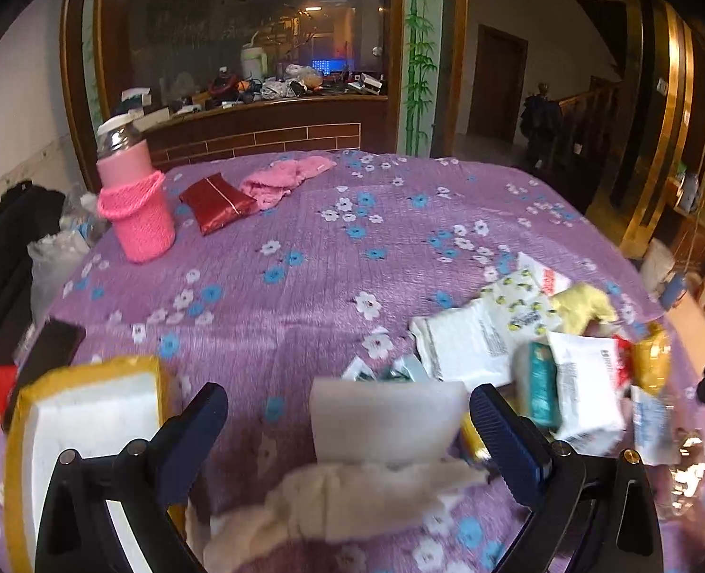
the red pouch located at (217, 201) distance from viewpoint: 36.3 cm
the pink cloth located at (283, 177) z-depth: 39.8 cm
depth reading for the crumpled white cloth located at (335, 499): 10.9 cm
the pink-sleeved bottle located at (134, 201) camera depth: 24.7 cm
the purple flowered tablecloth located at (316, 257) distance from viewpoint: 30.1 cm
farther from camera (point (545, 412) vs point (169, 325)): point (169, 325)
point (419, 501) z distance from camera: 11.4 cm
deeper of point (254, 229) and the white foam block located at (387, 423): point (254, 229)
